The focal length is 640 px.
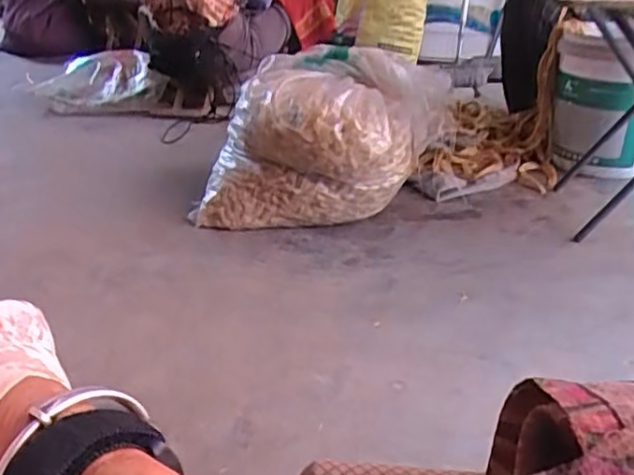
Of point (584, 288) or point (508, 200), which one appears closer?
point (584, 288)

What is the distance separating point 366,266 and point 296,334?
31.2 centimetres

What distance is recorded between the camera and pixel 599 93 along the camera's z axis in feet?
5.40

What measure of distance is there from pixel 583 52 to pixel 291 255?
0.96m

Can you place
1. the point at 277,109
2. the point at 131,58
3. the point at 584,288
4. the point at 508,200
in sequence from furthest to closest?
1. the point at 131,58
2. the point at 508,200
3. the point at 277,109
4. the point at 584,288

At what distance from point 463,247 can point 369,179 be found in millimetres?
248

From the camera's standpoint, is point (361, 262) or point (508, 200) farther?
point (508, 200)

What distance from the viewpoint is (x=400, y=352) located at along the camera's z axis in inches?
39.73

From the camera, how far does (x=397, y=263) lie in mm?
1287

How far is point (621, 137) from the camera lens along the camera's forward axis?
5.138ft

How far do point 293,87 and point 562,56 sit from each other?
2.431ft

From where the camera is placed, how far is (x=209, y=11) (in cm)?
216.1

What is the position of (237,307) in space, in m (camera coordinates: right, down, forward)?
(-0.141, 0.124, 1.132)

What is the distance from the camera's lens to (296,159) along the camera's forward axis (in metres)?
1.37

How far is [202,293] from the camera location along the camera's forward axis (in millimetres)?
1232

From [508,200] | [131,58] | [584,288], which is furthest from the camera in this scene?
[131,58]

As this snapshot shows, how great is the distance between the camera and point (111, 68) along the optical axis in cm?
267.0

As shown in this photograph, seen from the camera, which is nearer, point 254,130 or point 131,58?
point 254,130

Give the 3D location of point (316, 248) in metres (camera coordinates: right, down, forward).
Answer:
(-0.001, 0.023, 1.383)

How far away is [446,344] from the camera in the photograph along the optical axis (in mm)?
1006

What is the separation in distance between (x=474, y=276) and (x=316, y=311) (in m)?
0.38

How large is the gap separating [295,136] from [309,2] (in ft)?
4.17

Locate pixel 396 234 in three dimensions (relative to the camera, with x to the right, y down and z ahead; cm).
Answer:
(17.5, -0.7, 140.8)
